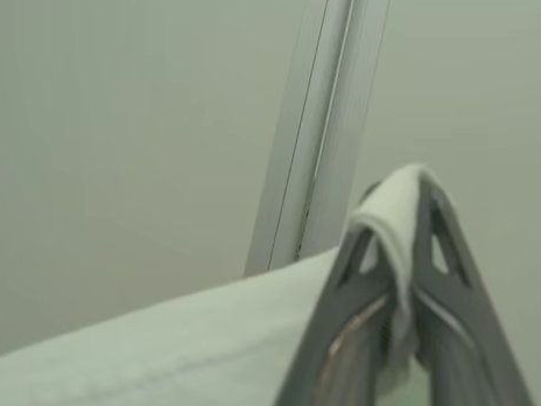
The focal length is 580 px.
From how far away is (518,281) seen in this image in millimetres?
411

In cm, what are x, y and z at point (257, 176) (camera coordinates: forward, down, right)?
(50.2, -2.3, -1.0)

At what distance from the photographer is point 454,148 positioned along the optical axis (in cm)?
44.4

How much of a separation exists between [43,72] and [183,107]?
0.483 ft

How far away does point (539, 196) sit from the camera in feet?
1.361

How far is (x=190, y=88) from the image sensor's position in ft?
1.762

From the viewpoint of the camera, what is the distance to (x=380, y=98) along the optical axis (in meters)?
0.473

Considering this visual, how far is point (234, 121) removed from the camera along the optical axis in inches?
20.37

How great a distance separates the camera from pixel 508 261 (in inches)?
16.35

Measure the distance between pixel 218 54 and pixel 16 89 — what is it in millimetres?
196

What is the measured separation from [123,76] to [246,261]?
212mm

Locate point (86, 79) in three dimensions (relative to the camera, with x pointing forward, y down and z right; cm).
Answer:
(57.2, -11.5, -16.4)

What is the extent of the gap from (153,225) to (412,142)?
0.230 meters

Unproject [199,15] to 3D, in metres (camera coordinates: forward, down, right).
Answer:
(0.547, -0.174, -0.064)

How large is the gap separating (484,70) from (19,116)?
1.396 feet

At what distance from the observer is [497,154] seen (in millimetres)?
431

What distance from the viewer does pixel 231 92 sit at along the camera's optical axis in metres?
0.524
